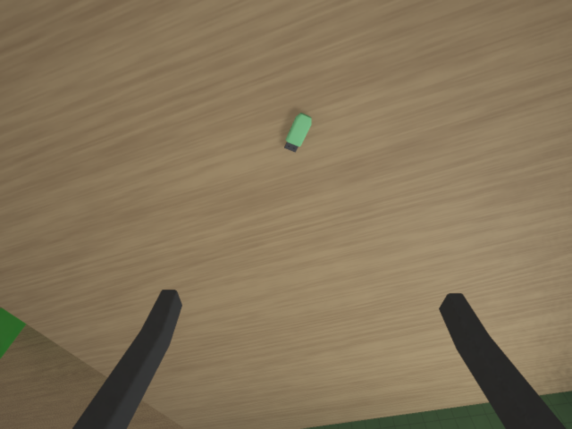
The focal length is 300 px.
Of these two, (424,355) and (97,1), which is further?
(424,355)

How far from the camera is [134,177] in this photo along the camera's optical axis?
1.210 feet

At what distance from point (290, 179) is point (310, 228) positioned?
0.281 feet

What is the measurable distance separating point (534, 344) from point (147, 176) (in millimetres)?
803

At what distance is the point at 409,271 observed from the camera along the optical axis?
48.2 cm

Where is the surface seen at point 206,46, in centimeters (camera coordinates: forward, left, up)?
(28.4, 7.6, 15.9)

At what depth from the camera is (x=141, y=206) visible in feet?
1.299

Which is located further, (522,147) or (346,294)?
(346,294)

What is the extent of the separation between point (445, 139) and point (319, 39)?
0.599 feet

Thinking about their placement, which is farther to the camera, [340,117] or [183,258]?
[183,258]

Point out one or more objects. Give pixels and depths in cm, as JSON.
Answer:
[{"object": "plug", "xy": [298, 131], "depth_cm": 32.9}]

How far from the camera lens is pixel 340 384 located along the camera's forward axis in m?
0.726

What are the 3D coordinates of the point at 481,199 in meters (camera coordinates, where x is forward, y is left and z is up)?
(0.399, -0.259, 0.020)

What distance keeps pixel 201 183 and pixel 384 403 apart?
30.62 inches

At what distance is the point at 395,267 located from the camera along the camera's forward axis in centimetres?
47.7

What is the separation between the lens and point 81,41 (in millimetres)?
280

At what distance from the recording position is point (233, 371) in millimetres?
675

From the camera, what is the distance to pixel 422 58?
294mm
